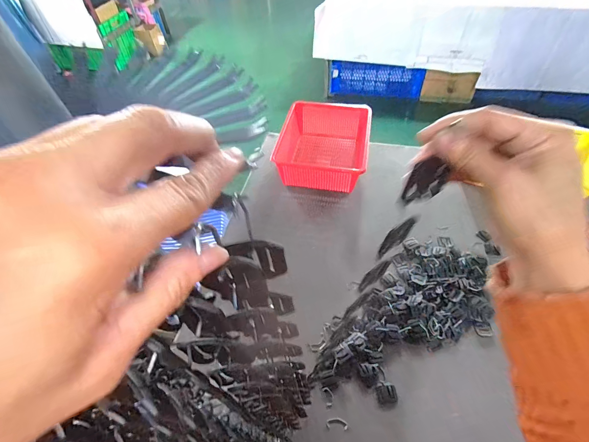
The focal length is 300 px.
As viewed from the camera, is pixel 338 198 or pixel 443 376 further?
pixel 338 198

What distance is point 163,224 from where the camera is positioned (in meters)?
0.089

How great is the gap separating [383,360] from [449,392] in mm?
148

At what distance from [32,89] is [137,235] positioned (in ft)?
0.366

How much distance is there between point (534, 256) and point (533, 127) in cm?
8.0

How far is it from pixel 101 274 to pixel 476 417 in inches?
31.68

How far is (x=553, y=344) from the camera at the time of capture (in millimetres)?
198

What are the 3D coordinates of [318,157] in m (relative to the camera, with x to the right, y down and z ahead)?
(0.097, -0.253, 1.202)

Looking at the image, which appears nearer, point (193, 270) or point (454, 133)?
point (193, 270)

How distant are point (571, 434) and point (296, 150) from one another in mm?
1129

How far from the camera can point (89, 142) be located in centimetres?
7.7

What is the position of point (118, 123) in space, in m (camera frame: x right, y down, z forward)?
(-0.049, -0.027, 0.084)

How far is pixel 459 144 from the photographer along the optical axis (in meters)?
0.200

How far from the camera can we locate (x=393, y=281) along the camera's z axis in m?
0.823

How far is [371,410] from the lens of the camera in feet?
2.108

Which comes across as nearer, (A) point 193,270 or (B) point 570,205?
(A) point 193,270

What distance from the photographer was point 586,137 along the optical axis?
39.35 inches

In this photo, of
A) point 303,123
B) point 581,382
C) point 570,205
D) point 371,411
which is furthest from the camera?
point 303,123

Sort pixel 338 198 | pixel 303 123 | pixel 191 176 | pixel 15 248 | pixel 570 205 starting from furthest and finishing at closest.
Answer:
1. pixel 303 123
2. pixel 338 198
3. pixel 570 205
4. pixel 191 176
5. pixel 15 248

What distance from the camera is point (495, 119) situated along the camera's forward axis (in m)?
0.190

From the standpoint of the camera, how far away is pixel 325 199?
0.993 metres

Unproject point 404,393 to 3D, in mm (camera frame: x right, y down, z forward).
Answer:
(243, 380, 663)

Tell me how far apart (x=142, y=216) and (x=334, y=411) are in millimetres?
699
